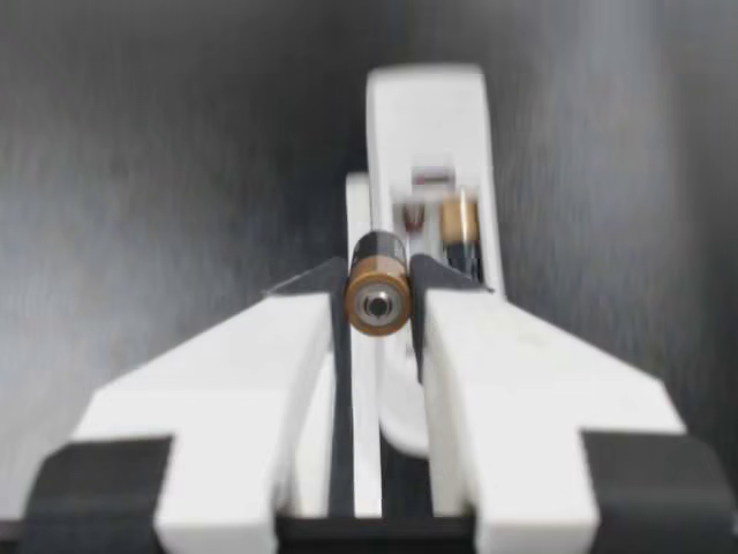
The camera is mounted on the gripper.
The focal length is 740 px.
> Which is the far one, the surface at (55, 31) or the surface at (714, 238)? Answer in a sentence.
That's the surface at (55, 31).
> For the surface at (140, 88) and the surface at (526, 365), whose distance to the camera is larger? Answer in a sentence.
It's the surface at (140, 88).
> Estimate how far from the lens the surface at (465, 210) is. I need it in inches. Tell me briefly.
10.4 inches from the camera.
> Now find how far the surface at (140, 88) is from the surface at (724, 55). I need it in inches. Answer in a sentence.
They're about 9.8 inches apart.
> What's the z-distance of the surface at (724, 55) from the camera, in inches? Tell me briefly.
Roughly 12.2 inches from the viewpoint.
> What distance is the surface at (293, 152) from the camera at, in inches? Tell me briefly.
11.9 inches from the camera.
